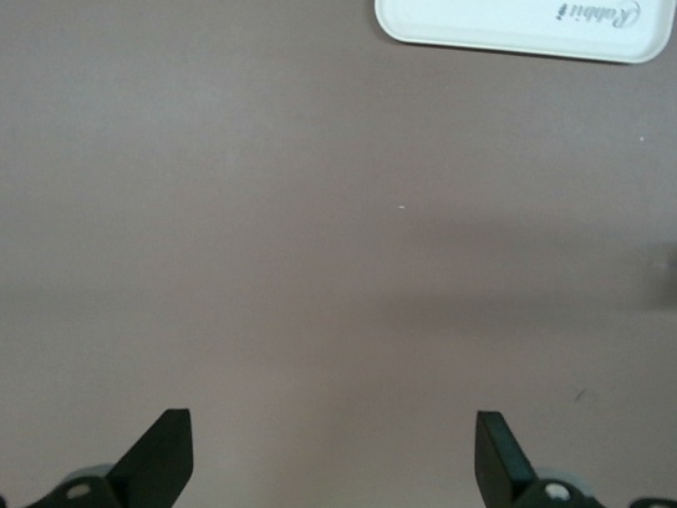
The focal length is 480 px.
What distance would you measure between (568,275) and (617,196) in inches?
4.10

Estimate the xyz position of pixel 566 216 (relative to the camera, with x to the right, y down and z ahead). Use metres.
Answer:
(0.257, -0.043, 0.528)

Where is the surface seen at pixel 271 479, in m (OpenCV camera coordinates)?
(-0.082, 0.278, 0.593)

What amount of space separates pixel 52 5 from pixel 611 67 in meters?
0.575

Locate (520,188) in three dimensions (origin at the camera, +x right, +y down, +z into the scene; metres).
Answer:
(0.202, -0.072, 0.523)

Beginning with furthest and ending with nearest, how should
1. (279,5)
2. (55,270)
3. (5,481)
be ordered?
(5,481)
(55,270)
(279,5)

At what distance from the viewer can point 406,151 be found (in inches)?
20.33

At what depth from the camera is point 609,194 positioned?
52.4cm

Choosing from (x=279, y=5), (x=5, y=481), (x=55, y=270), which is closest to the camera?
(x=279, y=5)

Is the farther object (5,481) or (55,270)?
(5,481)

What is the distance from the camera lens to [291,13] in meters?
0.490

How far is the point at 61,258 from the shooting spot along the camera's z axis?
1.777 feet

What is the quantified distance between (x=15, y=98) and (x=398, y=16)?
0.401 m

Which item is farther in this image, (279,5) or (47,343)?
(47,343)

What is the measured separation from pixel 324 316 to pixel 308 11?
32.3 cm

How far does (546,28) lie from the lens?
0.488 meters

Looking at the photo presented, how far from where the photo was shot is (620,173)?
1.703 ft

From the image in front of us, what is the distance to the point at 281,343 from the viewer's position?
559 millimetres

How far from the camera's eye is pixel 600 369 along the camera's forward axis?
1.852 feet

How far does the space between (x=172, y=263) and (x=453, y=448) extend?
1.315 ft

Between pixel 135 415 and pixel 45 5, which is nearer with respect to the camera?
pixel 45 5

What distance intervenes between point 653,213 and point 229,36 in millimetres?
501

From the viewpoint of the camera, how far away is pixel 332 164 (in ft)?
1.705
